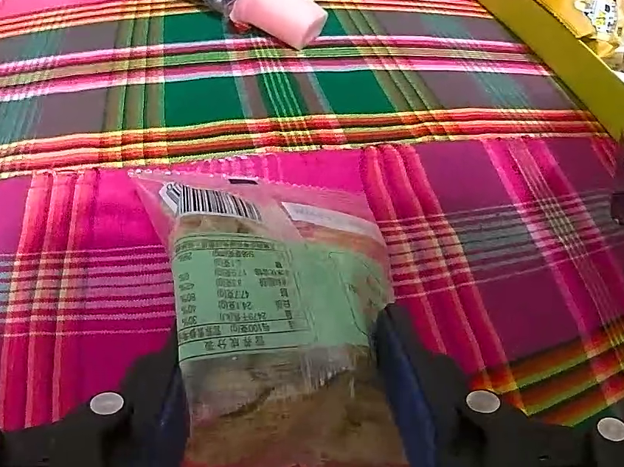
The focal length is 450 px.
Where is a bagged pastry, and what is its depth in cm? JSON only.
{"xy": [280, 273], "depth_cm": 10.4}
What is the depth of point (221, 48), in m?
0.24
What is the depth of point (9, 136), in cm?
18.6
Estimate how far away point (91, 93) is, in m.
0.21
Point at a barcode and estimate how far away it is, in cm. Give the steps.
Location: (186, 200)
Edges: (162, 197), (260, 215)
Size in pixels = √((260 − 162)² + (215 − 197)²) = 100 px
True size ≈ 2.7 cm
Depth = focal length × true size ÷ size in pixels = 450 × 2.7 ÷ 100 = 12.2 cm
